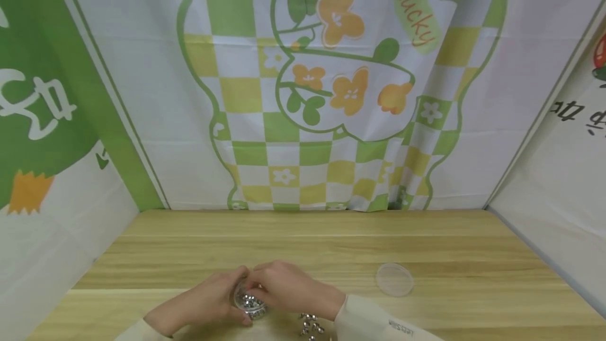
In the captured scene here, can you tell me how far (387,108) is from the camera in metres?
0.474

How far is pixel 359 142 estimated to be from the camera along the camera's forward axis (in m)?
0.536

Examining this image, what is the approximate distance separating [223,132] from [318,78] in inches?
8.94

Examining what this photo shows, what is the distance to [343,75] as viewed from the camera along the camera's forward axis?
0.429 meters

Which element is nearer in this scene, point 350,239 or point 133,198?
point 350,239

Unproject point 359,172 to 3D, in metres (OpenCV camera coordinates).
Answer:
(0.120, 0.006, 0.574)

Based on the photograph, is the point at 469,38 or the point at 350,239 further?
the point at 350,239

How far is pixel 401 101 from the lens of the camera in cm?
46.1

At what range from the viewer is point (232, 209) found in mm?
663

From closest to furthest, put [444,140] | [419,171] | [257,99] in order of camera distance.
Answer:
[257,99] < [444,140] < [419,171]

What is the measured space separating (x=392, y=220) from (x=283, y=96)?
1.485 feet

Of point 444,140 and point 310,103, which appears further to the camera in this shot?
point 444,140

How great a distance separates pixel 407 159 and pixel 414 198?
12.6cm

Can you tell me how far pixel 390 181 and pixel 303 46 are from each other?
0.429 m

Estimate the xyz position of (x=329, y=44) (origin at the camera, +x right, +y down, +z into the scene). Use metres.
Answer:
(0.033, -0.241, 0.401)

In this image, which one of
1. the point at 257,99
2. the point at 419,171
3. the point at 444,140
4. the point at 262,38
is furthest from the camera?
the point at 419,171

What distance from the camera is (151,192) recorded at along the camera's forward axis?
2.070 feet

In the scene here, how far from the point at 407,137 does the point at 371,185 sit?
0.555 ft

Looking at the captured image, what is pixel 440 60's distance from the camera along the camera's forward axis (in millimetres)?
465

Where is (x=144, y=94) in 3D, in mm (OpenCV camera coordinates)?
(-327, -165, 457)

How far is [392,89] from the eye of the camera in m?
0.454

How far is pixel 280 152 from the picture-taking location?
520 mm

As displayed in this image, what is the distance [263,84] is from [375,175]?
0.348 m
